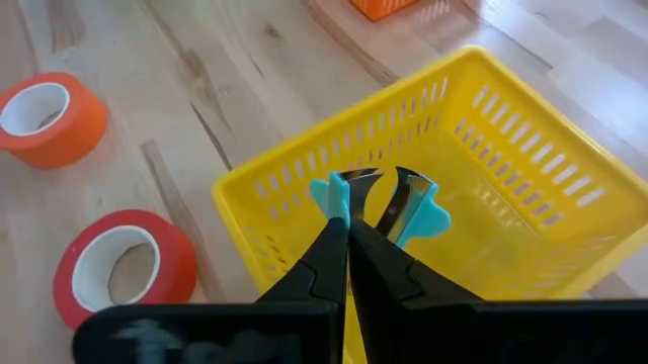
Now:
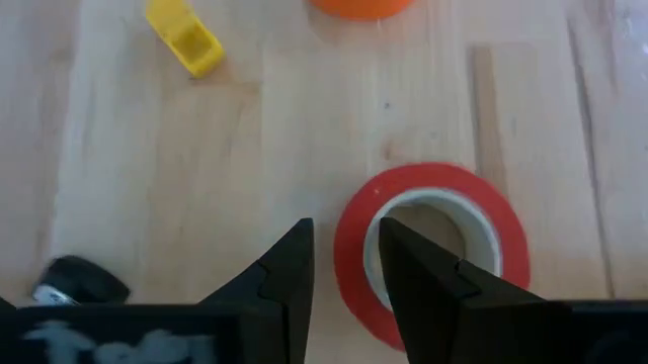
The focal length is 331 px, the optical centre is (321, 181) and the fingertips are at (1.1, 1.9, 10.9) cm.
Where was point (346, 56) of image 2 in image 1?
[66, 186]
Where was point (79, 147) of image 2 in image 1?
out of view
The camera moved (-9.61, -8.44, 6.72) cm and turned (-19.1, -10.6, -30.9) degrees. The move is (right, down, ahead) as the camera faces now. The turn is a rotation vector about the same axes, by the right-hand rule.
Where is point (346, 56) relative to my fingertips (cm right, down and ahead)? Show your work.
Match in image 1: (66, 186)
Lens distortion: small
Without the rotation = (66, 186) rotated by (19.1, 10.6, 30.9) degrees = (189, -37)
Shift in x = 189 - 346 = -157 px
Pixels from centre = 189 - 321 = -132 px
Depth = (focal length * move right - pixels from centre * move ahead) / shift = (331 * (-9.61) - (-132) * 6.72) / (-157) = (-3180.91 - (-887.04)) / (-157) = -2293.87 / (-157) = 14.6 cm
Right of the camera = (x - centre x) * depth / focal length = (346 - 321) * 14.6 / 331 = 1.1 cm
Down from the camera = (y - centre y) * depth / focal length = (56 - 181) * 14.6 / 331 = -5.5 cm
Offset = (right, down, depth) - fingertips = (1.1, -5.5, 14.6) - (1.1, 1.9, 10.9) = (0.0, -7.4, 3.7) cm
Between the fingers? no
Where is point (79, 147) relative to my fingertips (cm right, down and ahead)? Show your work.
Match in image 1: out of view, so can't triangulate
Depth by eye: about 14.4 cm
Right of the camera: about -10.7 cm
Down from the camera: about -1.5 cm
Offset = (right, down, depth) - fingertips = (-10.7, -1.5, 14.4) - (1.1, 1.9, 10.9) = (-11.8, -3.4, 3.5) cm
Between the fingers? no
